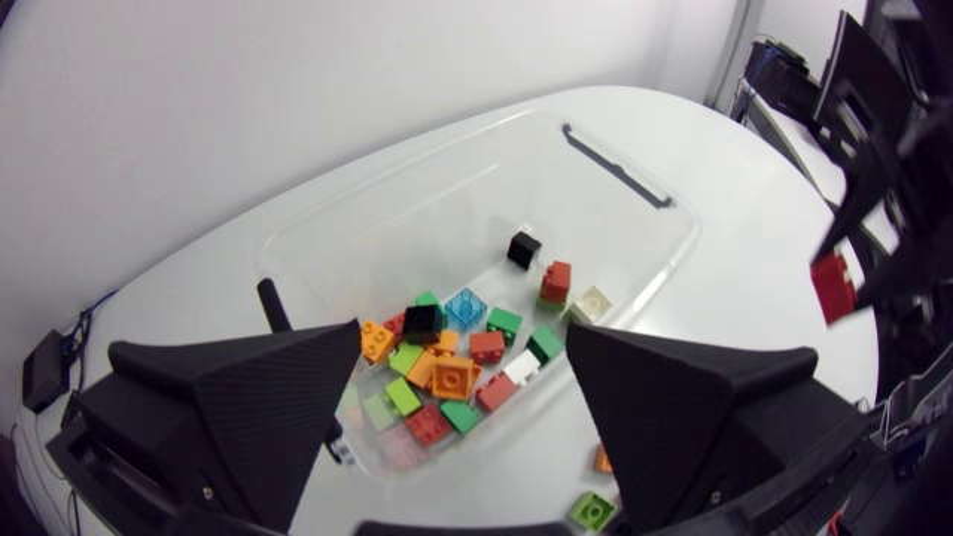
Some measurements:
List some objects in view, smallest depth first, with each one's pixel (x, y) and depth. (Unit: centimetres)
- green toy brick: [591, 511], 21.7 cm
- green toy brick: [462, 416], 26.2 cm
- lime green toy brick: [398, 390], 27.4 cm
- orange toy brick: [454, 377], 27.8 cm
- orange toy brick: [420, 374], 28.6 cm
- orange toy brick: [377, 343], 29.3 cm
- lime green toy brick: [402, 361], 29.4 cm
- black toy brick: [422, 325], 29.8 cm
- orange toy brick: [489, 347], 30.0 cm
- green toy brick: [544, 343], 30.1 cm
- orange toy brick: [447, 344], 30.4 cm
- lime green toy brick: [508, 323], 31.7 cm
- clear plastic bin: [486, 212], 32.9 cm
- translucent blue toy brick: [465, 308], 34.0 cm
- black toy brick: [523, 247], 37.5 cm

